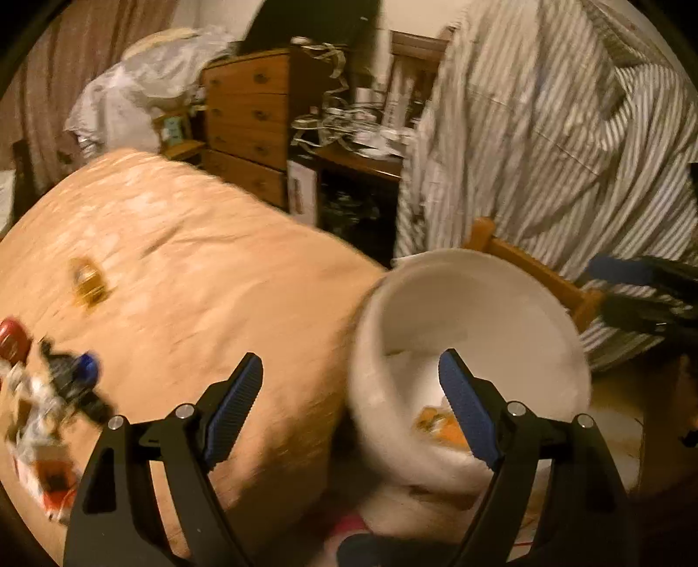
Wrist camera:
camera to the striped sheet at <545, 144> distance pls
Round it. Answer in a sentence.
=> Measured from the camera, the striped sheet at <545, 144> is 45 centimeters away.
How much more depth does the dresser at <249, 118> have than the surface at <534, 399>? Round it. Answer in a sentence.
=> The dresser at <249, 118> sits deeper in the scene than the surface at <534, 399>, by 80 centimeters.
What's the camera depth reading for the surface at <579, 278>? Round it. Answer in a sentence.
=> From the viewpoint of this photo, the surface at <579, 278> is 53 centimeters away.
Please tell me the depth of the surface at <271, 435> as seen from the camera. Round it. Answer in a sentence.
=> The surface at <271, 435> lies at roughly 18 centimeters from the camera.
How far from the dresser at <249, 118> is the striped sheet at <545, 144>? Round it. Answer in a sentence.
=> A straight line from the striped sheet at <545, 144> to the dresser at <249, 118> would be 125 centimeters long.
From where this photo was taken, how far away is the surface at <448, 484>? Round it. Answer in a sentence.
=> The surface at <448, 484> appears at a camera distance of 15 centimeters.
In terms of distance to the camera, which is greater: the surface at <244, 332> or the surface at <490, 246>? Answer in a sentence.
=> Ranking the surface at <244, 332> and the surface at <490, 246> by depth, the farther comes out as the surface at <490, 246>.
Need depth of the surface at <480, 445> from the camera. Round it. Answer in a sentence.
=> The z-distance from the camera to the surface at <480, 445> is 7 centimeters.
